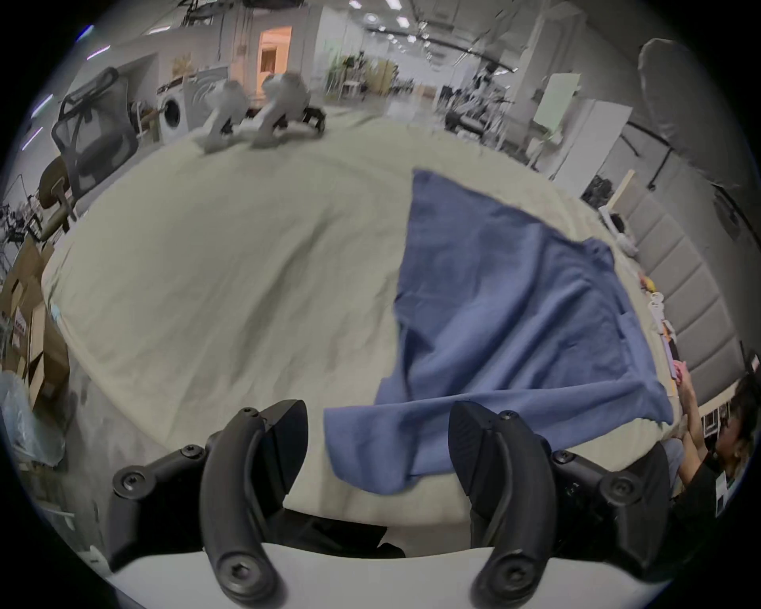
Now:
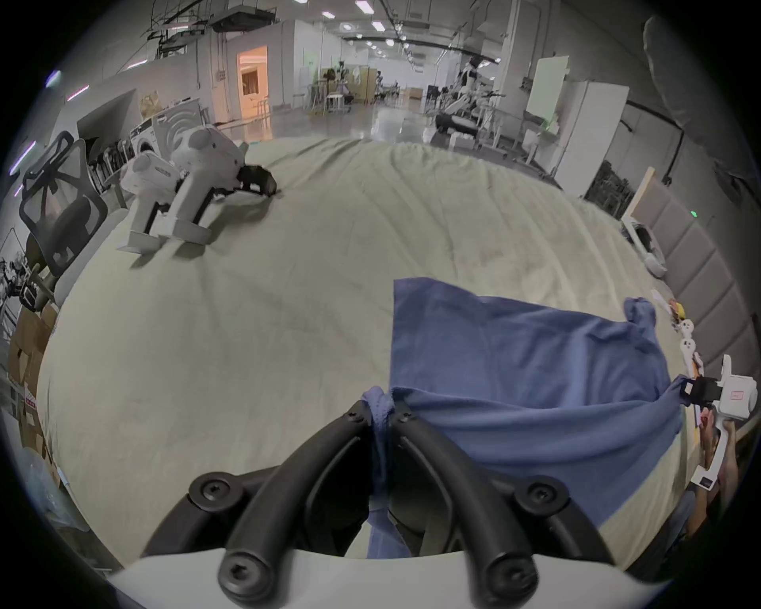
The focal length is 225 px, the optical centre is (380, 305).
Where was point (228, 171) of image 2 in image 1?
[299, 105]
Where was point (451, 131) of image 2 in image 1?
[458, 129]
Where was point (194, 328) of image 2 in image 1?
[278, 171]
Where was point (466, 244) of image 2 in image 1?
[456, 170]
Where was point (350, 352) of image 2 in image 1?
[387, 185]
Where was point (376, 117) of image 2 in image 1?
[388, 108]
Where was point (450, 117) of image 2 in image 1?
[459, 116]
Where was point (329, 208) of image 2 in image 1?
[367, 141]
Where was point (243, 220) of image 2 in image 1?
[304, 138]
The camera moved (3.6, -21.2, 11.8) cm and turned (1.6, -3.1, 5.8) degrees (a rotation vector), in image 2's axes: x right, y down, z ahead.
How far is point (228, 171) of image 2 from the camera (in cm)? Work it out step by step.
Same point in image 1: (299, 105)
Lens distortion: too large to triangulate
Depth: about 27.0 cm
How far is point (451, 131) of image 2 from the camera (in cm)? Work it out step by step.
Same point in image 1: (458, 129)
Lens distortion: too large to triangulate
Depth: about 273.3 cm
